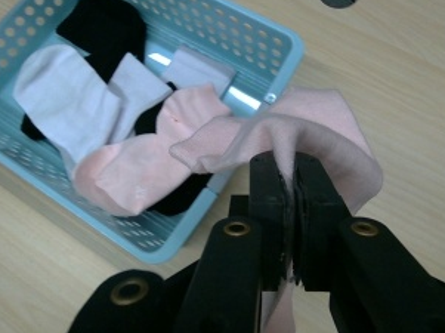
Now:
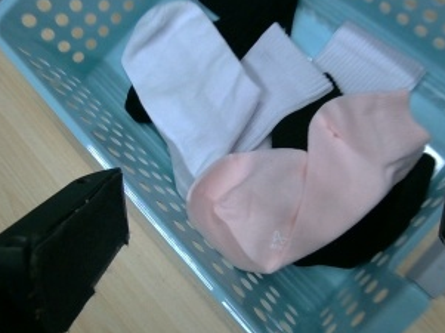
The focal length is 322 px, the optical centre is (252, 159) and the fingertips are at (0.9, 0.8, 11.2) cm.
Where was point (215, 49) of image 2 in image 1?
[87, 76]
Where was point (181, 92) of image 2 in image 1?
[65, 110]
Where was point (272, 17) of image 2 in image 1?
[126, 48]
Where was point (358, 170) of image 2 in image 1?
[189, 139]
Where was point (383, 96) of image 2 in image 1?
[196, 89]
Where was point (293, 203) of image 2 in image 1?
[148, 167]
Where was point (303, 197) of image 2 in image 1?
[155, 161]
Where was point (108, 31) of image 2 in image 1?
out of view
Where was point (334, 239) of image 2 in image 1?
[180, 184]
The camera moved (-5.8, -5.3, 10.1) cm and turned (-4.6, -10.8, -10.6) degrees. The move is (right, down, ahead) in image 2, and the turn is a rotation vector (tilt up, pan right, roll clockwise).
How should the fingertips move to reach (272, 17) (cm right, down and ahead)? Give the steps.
In image 1: (126, 48)
Lens distortion: small
With the camera's turn undone = (126, 48) rotated by (4.6, 10.8, 10.6) degrees = (213, 9)
Disparity in x = 213 - 272 = -59 px
Pixels from centre = 213 - 252 = -39 px
Depth = (focal length · move right - pixels from centre · move ahead) / disparity = (322 · (-5.8) - (-39) · 10.1) / (-59) = (-1867.6 - (-393.9)) / (-59) = -1473.7 / (-59) = 25.0 cm
Right of the camera = (x - centre x) · depth / focal length = (272 - 252) · 25.0 / 322 = 1.6 cm
Down from the camera = (y - centre y) · depth / focal length = (17 - 159) · 25.0 / 322 = -11.0 cm
Offset = (right, down, depth) - fingertips = (1.6, -11.0, 25.0) - (0.9, 0.8, 11.2) = (0.7, -11.8, 13.8) cm
Between the fingers? no
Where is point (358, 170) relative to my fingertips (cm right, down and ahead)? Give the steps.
In image 1: (189, 139)
Lens distortion: small
With the camera's turn undone = (189, 139) rotated by (4.6, 10.8, 10.6) degrees = (257, 108)
Disparity in x = 257 - 358 = -101 px
Pixels from centre = 257 - 252 = 5 px
Depth = (focal length · move right - pixels from centre · move ahead) / disparity = (322 · (-5.8) - 5 · 10.1) / (-101) = (-1867.6 - 50.5) / (-101) = -1918.1 / (-101) = 19.0 cm
Right of the camera = (x - centre x) · depth / focal length = (358 - 252) · 19.0 / 322 = 6.3 cm
Down from the camera = (y - centre y) · depth / focal length = (170 - 159) · 19.0 / 322 = 0.6 cm
Offset = (right, down, depth) - fingertips = (6.3, 0.6, 19.0) - (0.9, 0.8, 11.2) = (5.4, -0.2, 7.8) cm
Between the fingers? no
